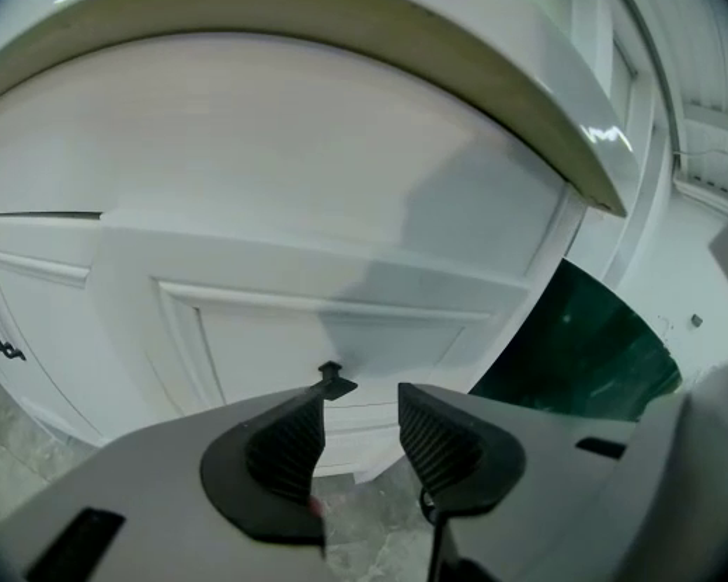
| the white vanity cabinet at <270, 216> z distance from camera | 91 mm |
| camera range to the point at <334, 354> | 150 mm |
| farthest of the point at <340, 126> and the point at <361, 460> | the point at <361, 460> |
| the point at <382, 338> z distance from camera | 153 mm |
| the point at <487, 132> depth value | 91 mm |
| the point at <314, 352> depth (from camera) | 145 mm |
| camera range to the point at <295, 363> | 147 mm |
